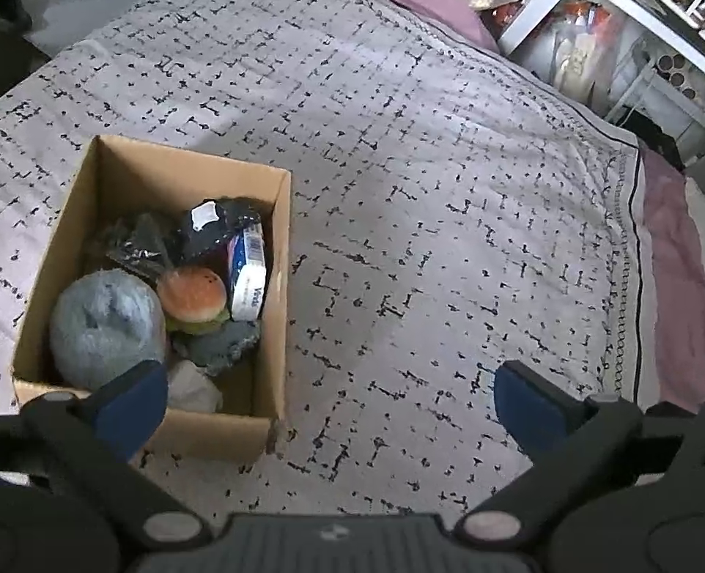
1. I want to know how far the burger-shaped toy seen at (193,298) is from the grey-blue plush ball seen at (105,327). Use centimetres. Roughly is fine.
7 cm
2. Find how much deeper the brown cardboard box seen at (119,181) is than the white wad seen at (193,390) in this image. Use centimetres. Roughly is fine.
5 cm
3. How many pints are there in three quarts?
There are six pints in three quarts.
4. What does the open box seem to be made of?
Brown cardboard
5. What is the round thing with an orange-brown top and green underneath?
It looks like a toy burger.
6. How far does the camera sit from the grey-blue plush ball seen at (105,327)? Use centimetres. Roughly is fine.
31 cm
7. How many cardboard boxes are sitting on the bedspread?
There is one cardboard box on the bedspread.
